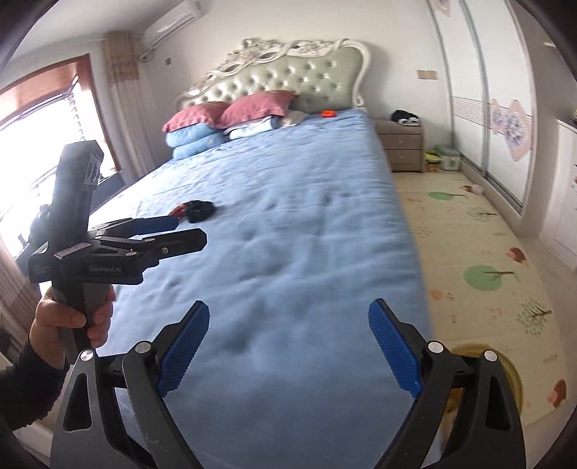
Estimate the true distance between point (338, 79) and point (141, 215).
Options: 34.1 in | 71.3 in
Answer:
71.3 in
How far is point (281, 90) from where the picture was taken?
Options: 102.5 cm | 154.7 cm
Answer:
154.7 cm
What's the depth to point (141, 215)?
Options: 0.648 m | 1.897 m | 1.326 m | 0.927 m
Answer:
0.648 m
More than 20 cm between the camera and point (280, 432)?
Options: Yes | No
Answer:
No
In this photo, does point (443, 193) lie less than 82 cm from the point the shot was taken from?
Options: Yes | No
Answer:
No
